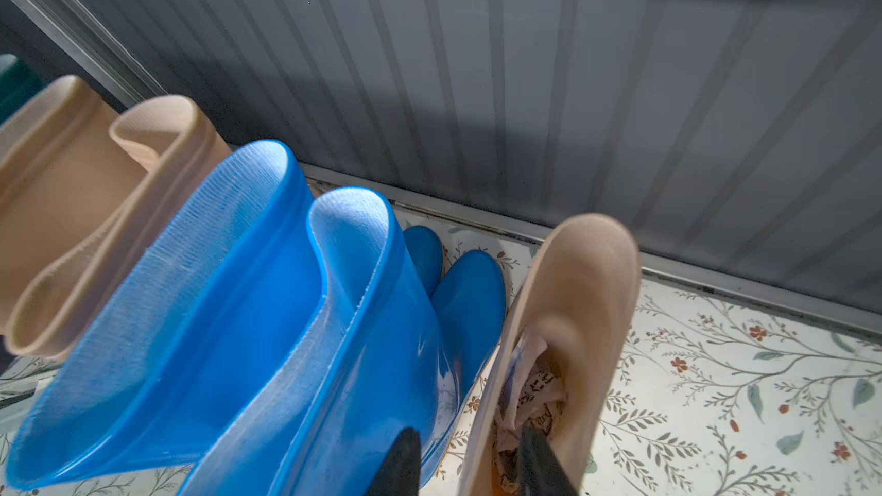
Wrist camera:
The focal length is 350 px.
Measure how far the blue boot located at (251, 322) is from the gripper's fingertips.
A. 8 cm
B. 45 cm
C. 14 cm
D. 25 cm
C.
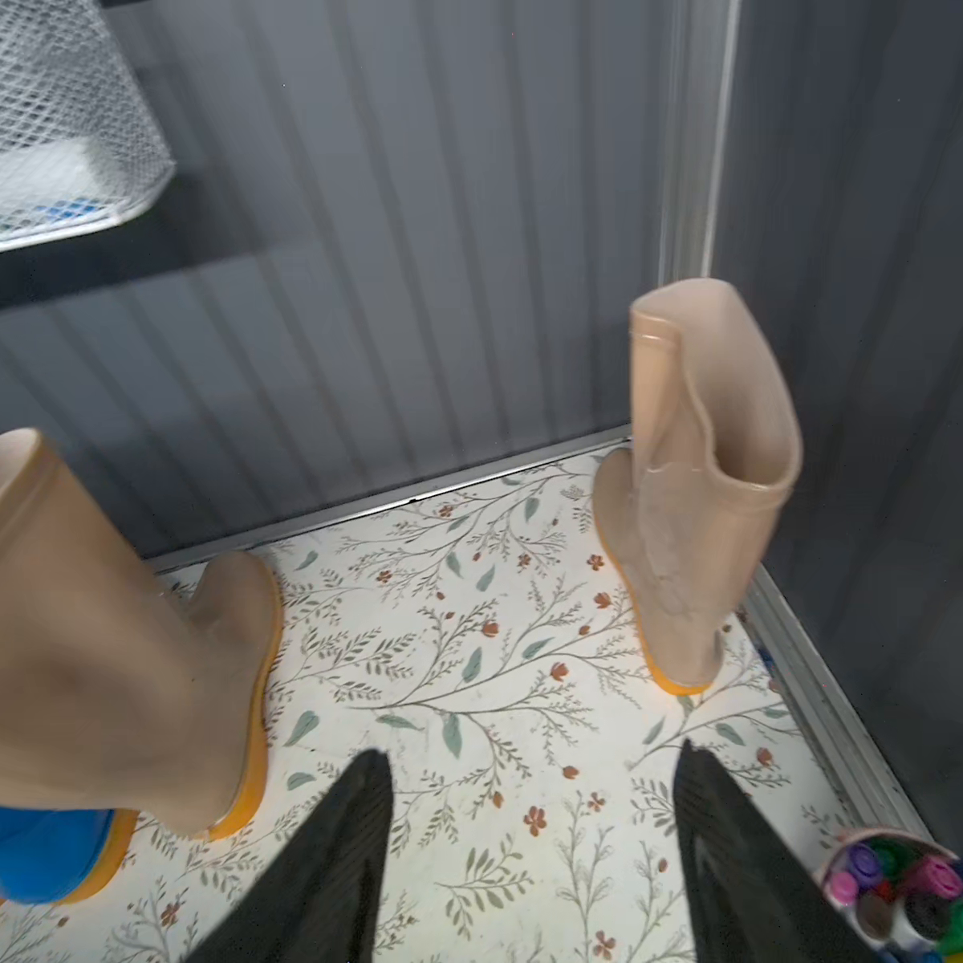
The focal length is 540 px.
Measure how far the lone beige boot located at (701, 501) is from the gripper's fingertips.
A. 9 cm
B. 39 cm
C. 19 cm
C.
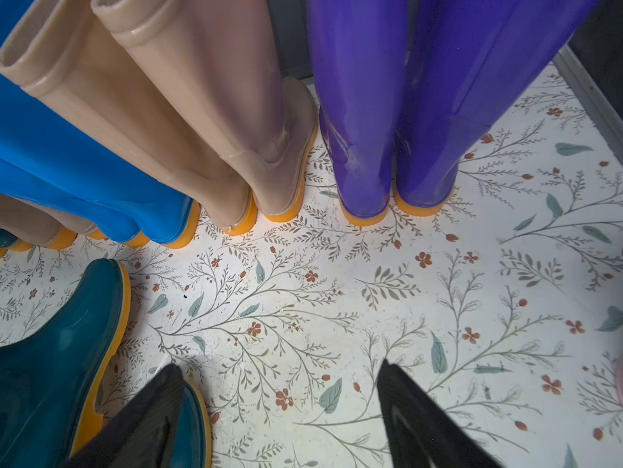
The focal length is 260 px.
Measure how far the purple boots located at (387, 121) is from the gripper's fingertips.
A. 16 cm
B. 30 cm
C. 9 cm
A.
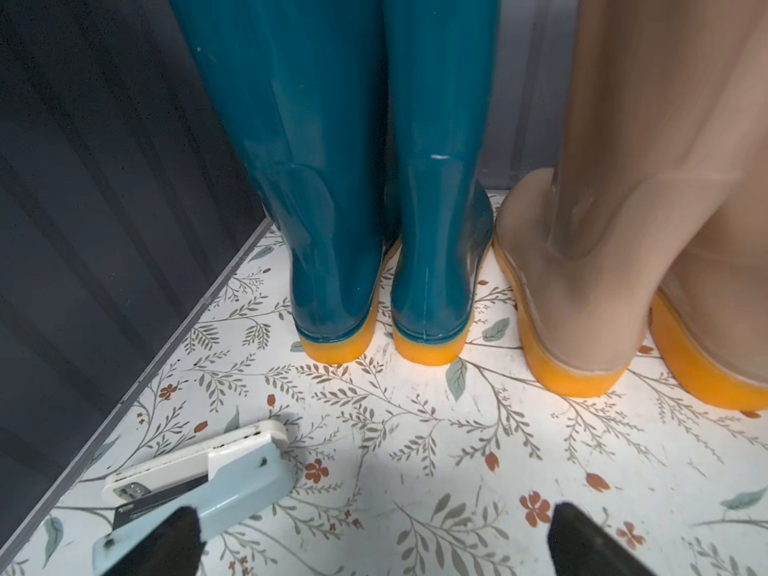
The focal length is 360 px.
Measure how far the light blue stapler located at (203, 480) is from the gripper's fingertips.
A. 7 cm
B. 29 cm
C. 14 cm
C.
